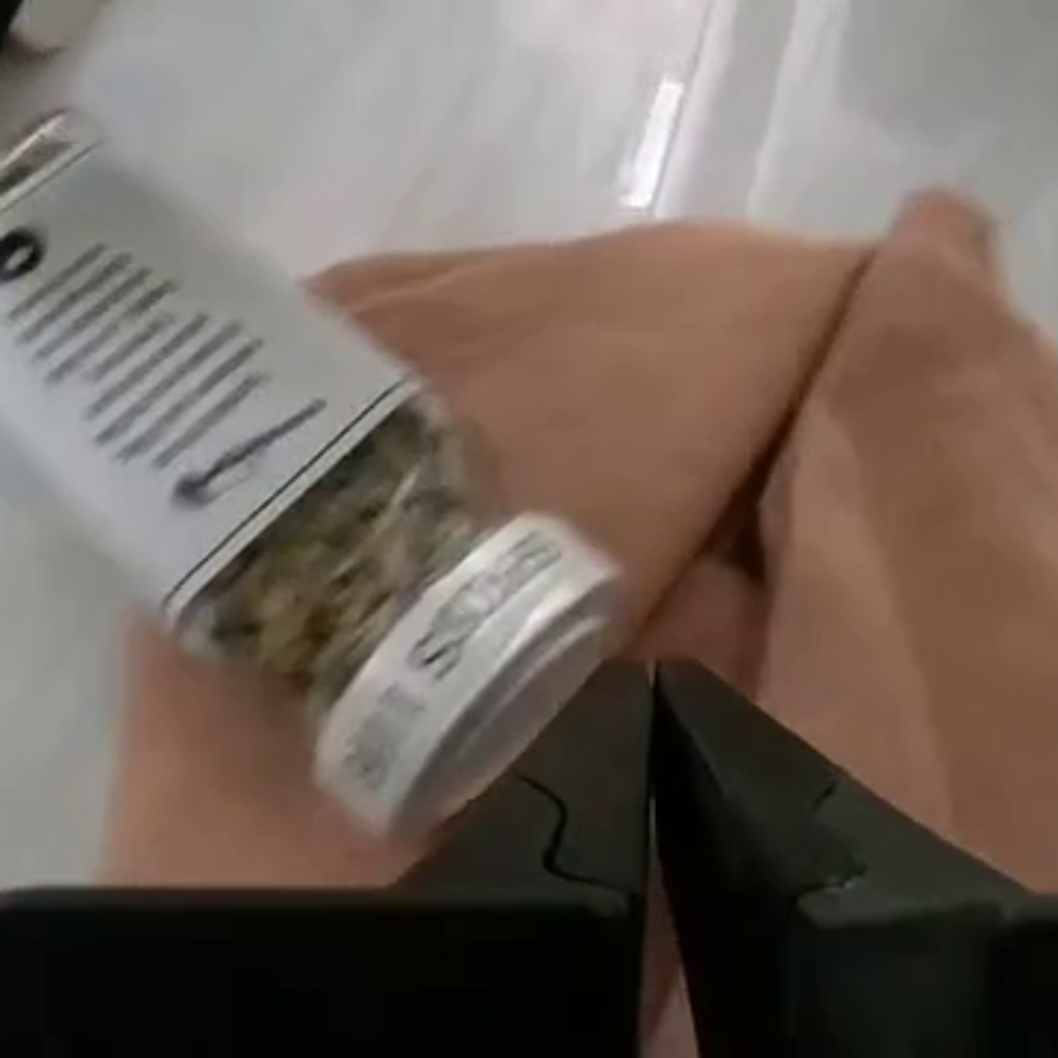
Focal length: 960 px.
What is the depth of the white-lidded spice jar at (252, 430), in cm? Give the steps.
Actual span ≈ 4.1 cm
Endpoints: (119, 564), (354, 329)
Apparent span = sqrt((354 - 119)^2 + (564 - 329)^2) = 332 px
Distance from the camera = focal length * actual span / apparent span = 960 * 4.1 / 332 = 11.9 cm
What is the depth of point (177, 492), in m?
0.114
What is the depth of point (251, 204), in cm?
18.7
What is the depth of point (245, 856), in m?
0.130
